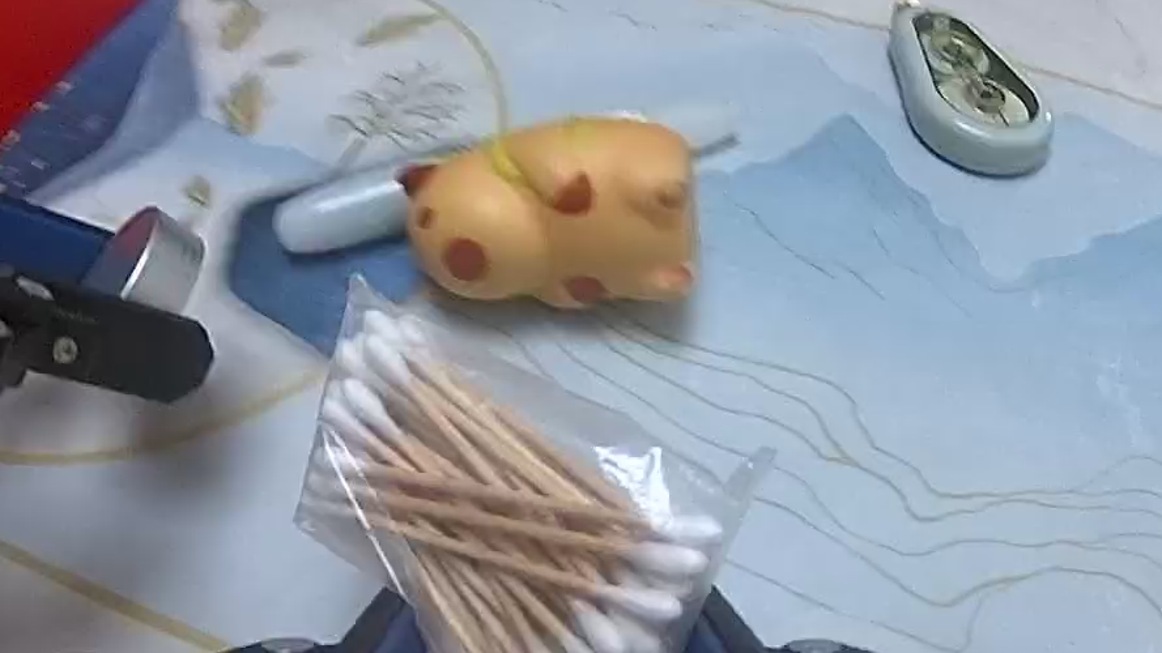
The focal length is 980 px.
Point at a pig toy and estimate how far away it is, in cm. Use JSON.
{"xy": [564, 213], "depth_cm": 23.1}
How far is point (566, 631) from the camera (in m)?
0.130
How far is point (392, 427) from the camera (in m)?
0.144
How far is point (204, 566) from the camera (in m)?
0.221
